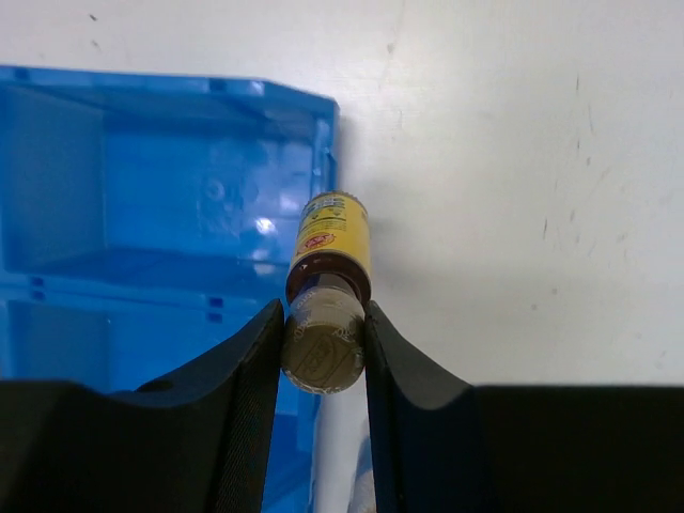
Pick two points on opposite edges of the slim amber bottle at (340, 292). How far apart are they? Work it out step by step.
Real size ≈ 3.4 cm
Edge pixels: (287, 289), (370, 295)
Apparent size = sqrt((370 - 287)^2 + (295 - 289)^2) = 83 px
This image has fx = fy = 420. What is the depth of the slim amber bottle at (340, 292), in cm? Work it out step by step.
Depth = focal length * real size / apparent size = 420 * 3.4 / 83 = 17.2 cm
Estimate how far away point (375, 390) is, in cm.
7.3
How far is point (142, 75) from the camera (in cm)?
26.3
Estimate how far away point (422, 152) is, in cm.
35.9
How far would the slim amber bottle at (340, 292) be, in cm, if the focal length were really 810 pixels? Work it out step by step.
Depth = focal length * real size / apparent size = 810 * 3.4 / 83 = 33.2 cm
